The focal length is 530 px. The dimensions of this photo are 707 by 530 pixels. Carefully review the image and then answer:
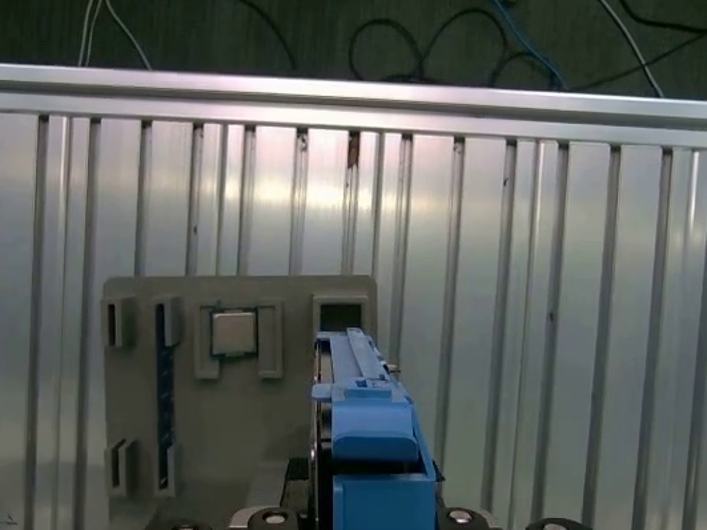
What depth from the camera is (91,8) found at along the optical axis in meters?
1.224

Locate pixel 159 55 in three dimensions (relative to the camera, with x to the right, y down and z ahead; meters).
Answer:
(-0.459, -0.495, 1.227)

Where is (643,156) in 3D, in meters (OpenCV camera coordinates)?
(0.222, -0.083, 0.418)

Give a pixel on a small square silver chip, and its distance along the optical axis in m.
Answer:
(233, 333), 0.385 m

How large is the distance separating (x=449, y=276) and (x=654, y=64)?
1.176 m

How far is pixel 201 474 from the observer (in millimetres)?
394

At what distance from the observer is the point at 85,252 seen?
1.311 ft

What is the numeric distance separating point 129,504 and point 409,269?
0.902 ft

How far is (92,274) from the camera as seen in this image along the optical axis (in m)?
0.400

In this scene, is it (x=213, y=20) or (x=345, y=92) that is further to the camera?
(x=213, y=20)

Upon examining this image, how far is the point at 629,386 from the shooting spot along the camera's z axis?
0.418m

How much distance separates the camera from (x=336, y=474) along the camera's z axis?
0.371ft

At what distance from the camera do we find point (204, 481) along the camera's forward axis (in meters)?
0.394

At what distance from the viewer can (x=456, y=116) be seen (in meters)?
0.411

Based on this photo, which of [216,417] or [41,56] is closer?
[216,417]

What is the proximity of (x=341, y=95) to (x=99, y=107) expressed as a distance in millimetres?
187

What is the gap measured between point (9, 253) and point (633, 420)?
1.648 feet
